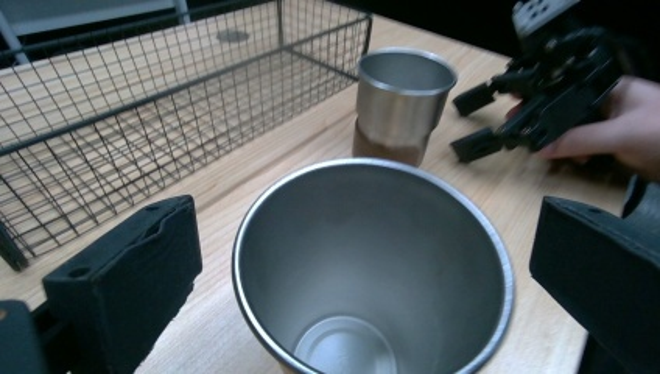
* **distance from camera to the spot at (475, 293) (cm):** 12
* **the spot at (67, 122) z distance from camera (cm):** 33
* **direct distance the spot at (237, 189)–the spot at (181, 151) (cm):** 7
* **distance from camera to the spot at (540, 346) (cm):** 20
